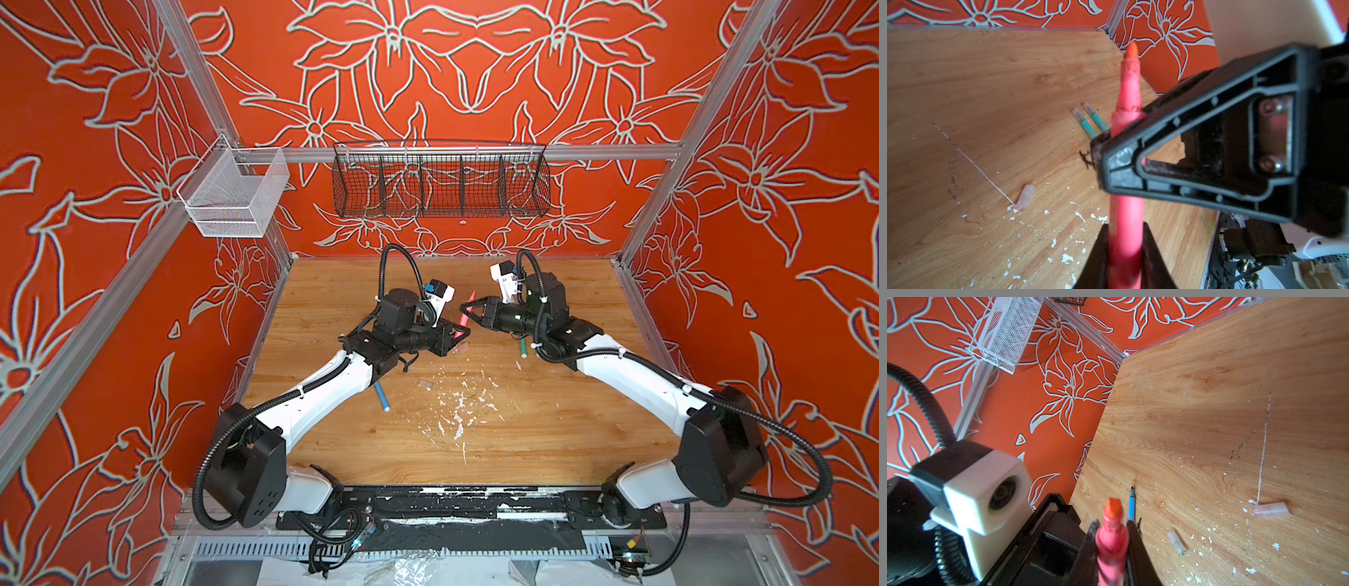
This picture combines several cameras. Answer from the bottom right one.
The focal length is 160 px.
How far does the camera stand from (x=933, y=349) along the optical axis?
1.508 feet

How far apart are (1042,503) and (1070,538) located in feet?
0.164

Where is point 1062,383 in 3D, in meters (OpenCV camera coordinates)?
(-0.205, -0.201, 0.655)

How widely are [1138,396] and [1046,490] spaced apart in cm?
51.8

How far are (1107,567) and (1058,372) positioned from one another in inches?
26.83

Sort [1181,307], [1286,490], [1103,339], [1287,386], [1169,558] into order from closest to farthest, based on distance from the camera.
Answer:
[1286,490], [1287,386], [1169,558], [1181,307], [1103,339]

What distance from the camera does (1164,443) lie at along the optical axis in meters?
0.397

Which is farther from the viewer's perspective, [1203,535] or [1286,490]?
[1203,535]

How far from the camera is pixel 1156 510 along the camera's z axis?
0.355 metres

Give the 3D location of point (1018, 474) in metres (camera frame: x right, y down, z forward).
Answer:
(-0.058, 0.022, 0.100)

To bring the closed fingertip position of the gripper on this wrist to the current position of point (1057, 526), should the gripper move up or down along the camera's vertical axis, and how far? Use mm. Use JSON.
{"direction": "down", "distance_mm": 22}

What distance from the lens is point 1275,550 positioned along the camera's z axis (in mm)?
205

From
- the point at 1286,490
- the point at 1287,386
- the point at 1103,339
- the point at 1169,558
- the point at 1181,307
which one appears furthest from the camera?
the point at 1103,339

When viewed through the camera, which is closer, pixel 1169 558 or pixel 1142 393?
pixel 1169 558

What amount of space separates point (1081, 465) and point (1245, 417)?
0.619 meters

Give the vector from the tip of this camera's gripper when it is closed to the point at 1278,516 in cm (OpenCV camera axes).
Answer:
(21.6, 4.6, 11.5)

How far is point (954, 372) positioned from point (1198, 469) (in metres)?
0.710

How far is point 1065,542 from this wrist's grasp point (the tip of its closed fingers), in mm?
58

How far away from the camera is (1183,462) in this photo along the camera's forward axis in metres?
0.341

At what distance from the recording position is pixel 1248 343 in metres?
0.316

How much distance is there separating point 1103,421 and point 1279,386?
0.524 metres

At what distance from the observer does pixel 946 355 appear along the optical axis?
0.475m

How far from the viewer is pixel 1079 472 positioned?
74.6 cm

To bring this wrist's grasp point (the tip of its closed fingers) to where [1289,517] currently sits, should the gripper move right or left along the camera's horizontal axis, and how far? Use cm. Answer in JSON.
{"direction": "right", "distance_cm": 22.5}

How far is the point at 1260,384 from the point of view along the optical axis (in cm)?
27.7

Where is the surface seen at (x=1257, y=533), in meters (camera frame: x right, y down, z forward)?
(0.200, 0.124, 0.222)

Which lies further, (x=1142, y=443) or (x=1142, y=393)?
(x=1142, y=393)
